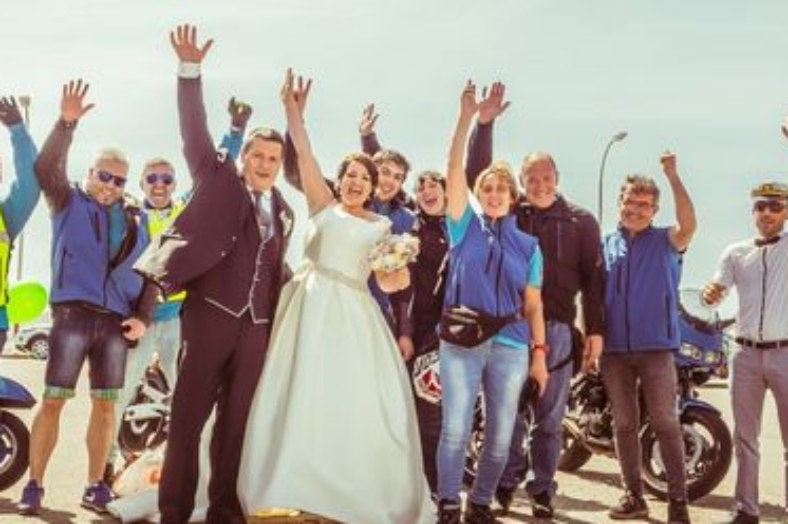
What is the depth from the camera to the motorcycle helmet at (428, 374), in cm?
698.8
